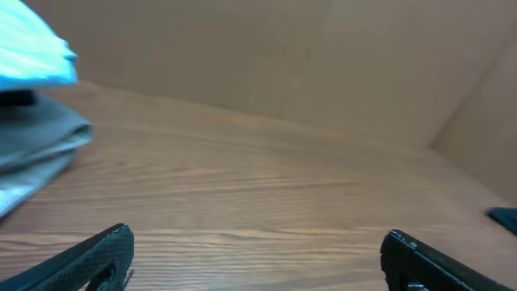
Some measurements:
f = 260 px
Along the line the hand is pointing, how far ahead of the fingertips does the black fabric near (13,98) lie in m?

0.185 metres

Find the left/right offset of the black fabric near (13,98) relative to the tips of the gripper. Give it in m.

0.248 metres left

